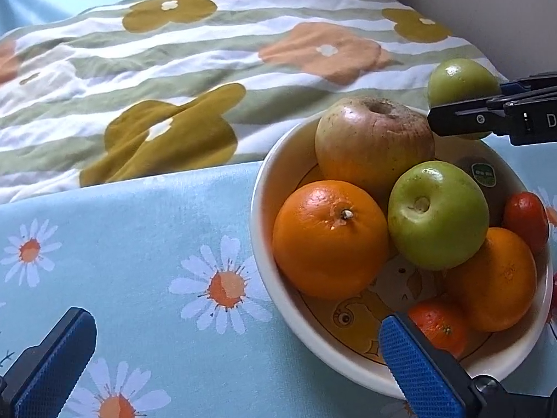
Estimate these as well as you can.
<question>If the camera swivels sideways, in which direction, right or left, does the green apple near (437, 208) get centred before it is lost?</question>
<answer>Right.</answer>
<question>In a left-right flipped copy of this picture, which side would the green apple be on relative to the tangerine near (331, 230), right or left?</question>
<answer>Left.</answer>
